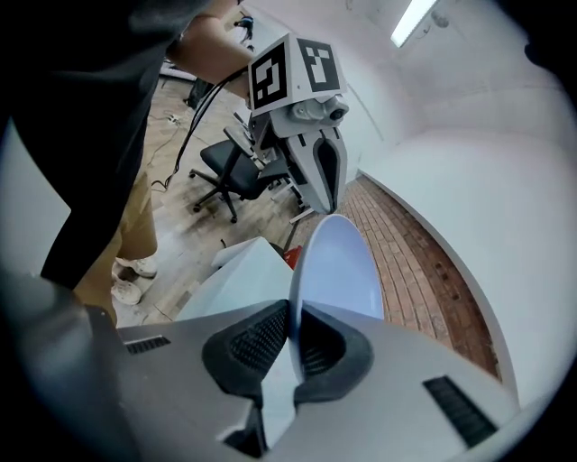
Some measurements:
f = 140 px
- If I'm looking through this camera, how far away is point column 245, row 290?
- 371 millimeters
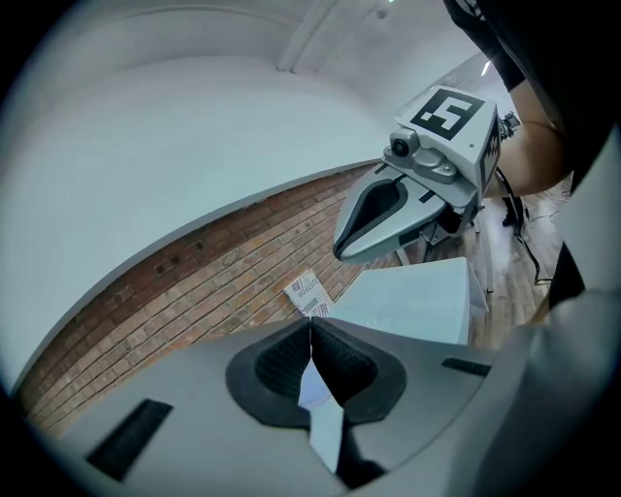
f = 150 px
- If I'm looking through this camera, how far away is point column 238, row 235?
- 635 millimeters
